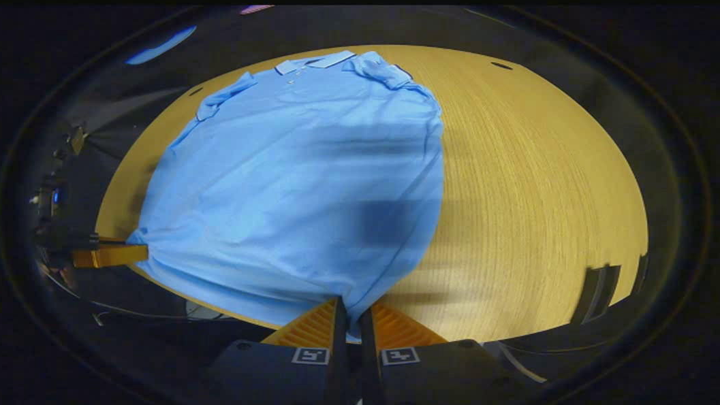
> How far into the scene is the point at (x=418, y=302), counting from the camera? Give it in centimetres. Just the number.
14.5
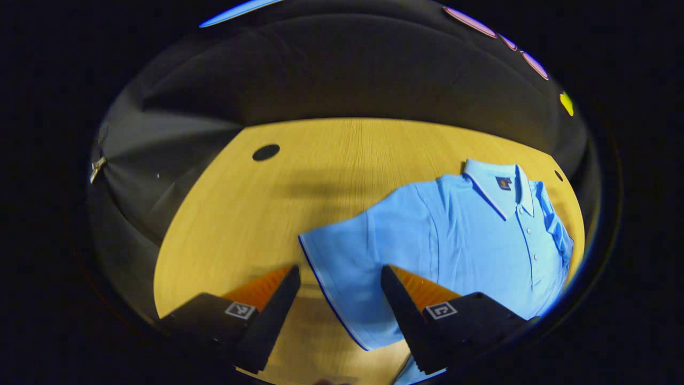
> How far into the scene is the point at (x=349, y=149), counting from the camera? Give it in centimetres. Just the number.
26.2
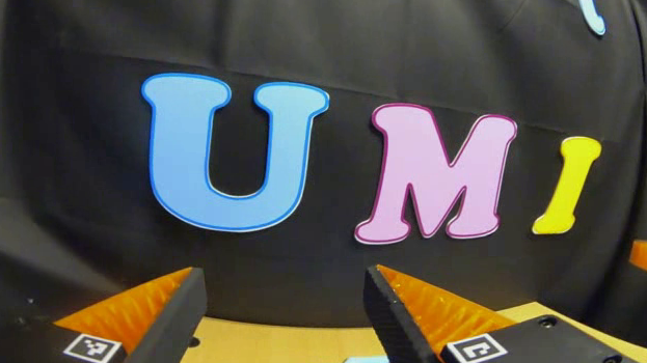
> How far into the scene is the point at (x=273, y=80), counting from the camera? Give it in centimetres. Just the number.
54.4
